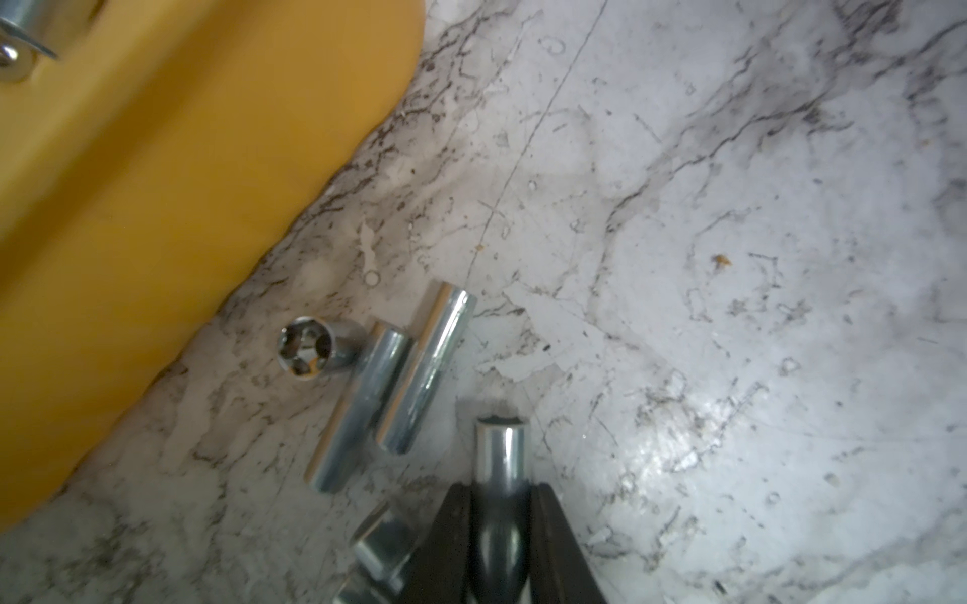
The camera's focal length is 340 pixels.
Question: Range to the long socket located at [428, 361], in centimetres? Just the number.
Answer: 9.4

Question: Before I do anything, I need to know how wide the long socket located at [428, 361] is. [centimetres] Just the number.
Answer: 1.0

